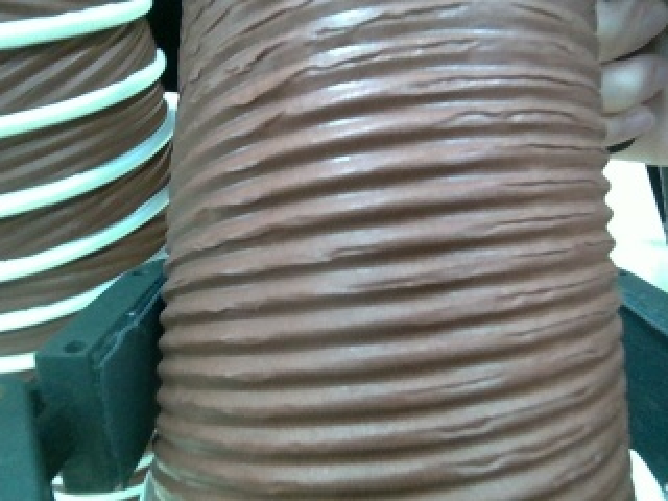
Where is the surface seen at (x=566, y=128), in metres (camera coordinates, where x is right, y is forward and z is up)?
(0.031, 0.061, 0.016)

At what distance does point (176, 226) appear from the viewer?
0.07 m

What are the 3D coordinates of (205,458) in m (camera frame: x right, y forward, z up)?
(-0.017, 0.058, -0.027)

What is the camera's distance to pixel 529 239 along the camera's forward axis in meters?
0.06

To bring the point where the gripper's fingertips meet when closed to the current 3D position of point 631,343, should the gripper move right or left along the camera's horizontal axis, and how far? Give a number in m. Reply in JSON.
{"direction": "right", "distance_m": 0.038}

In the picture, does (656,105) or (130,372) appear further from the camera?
(656,105)

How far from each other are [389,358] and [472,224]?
1.8 cm

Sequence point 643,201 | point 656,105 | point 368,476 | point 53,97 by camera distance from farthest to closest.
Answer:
point 643,201 → point 656,105 → point 53,97 → point 368,476

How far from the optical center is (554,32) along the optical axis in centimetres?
6.1

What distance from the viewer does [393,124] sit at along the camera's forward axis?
0.05 meters

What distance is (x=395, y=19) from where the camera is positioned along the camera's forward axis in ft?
0.18

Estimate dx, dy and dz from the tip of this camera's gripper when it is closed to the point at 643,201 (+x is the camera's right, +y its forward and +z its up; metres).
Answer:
(0.223, 0.227, 0.043)

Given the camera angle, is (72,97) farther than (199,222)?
Yes

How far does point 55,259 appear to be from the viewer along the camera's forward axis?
100 mm

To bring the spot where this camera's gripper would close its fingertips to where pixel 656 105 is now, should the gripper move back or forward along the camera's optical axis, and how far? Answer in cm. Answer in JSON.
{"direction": "forward", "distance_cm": 4.7}

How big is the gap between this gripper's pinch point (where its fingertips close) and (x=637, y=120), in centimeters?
11.4

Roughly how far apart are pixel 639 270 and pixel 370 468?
0.950ft

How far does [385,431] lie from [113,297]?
0.171ft

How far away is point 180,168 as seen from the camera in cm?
7.1

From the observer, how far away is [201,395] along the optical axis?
0.194ft

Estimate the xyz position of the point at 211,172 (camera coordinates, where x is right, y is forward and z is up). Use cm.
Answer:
(-1.7, 6.2, 1.1)

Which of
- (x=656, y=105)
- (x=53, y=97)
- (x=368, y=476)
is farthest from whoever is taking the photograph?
(x=656, y=105)

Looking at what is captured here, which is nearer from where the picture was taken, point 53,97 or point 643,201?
point 53,97

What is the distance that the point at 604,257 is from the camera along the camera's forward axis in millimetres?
62

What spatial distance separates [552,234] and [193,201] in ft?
0.16

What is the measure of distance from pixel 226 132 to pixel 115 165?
0.06m

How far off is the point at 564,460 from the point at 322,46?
58 mm
